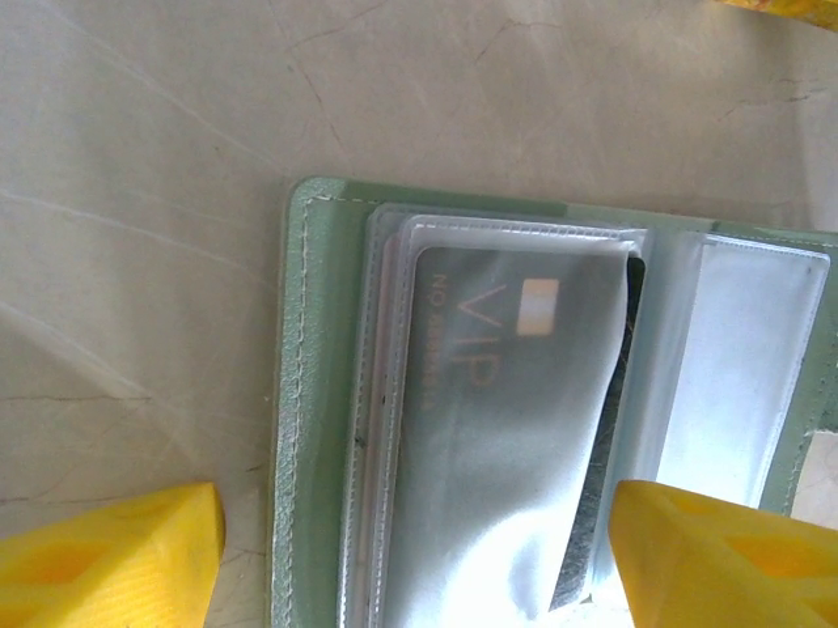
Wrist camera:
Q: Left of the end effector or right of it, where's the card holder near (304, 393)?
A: left
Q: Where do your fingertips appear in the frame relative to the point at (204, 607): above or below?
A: above
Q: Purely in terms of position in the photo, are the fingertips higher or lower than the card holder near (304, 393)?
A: lower
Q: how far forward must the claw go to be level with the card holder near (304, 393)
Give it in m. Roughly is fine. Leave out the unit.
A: 0.01
